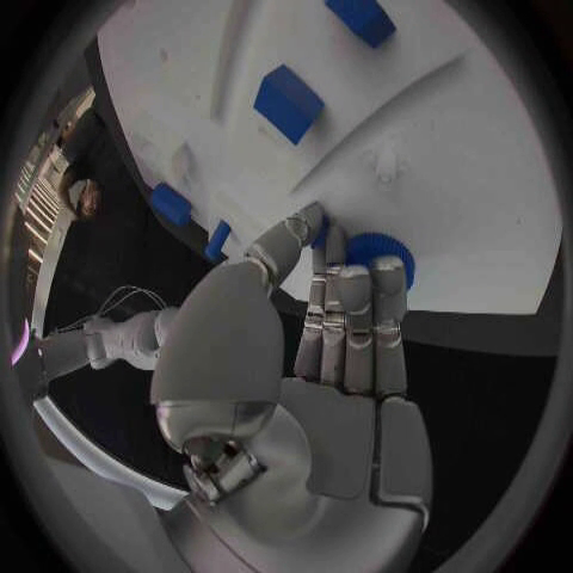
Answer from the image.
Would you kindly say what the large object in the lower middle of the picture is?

It is a grey robotic hand with jointed fingers.

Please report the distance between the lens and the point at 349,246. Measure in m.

Approx. 0.115 m.

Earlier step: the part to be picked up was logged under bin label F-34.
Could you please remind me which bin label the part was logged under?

The part was logged under bin label F-34.

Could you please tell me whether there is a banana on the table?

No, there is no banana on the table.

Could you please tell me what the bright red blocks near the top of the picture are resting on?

The blocks near the top are actually blue, and they are resting on a white surface.

